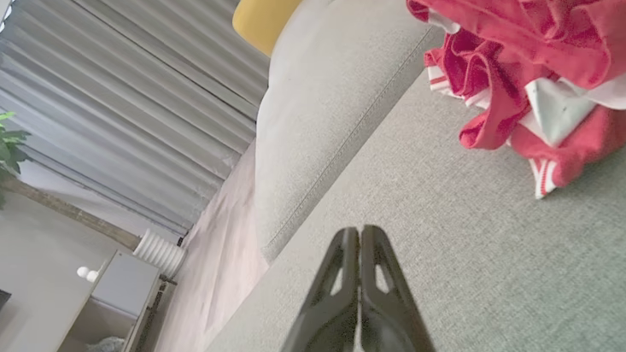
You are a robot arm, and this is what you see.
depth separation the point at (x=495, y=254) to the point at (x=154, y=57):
3.4 m.
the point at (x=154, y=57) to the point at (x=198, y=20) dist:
0.5 m.
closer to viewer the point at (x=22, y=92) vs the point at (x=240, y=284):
The point at (x=240, y=284).
